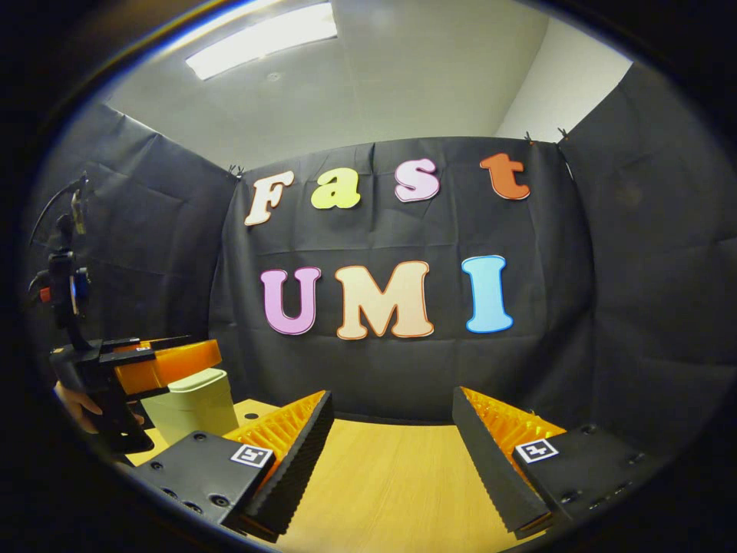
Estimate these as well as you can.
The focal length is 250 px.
What's the depth to point [173, 338]?
a. 52 inches b. 23 inches c. 34 inches d. 78 inches
c
I'd like to know which is nearer the camera: point [556, 163] or point [444, 410].
a. point [444, 410] b. point [556, 163]
a
Let me know the depth of point [236, 392].
a. 39 inches b. 73 inches c. 136 inches
a
What is the distance between the camera and point [478, 317]?
a. 31 inches b. 60 inches
a
closer to camera: point [336, 165] or point [421, 321]?
a. point [336, 165] b. point [421, 321]
b
how far point [421, 321] from point [173, 338]
a. 157 inches b. 82 inches c. 299 inches d. 43 inches
d
Determine the distance from point [336, 165] to point [556, 163].
a. 44 inches b. 22 inches
a
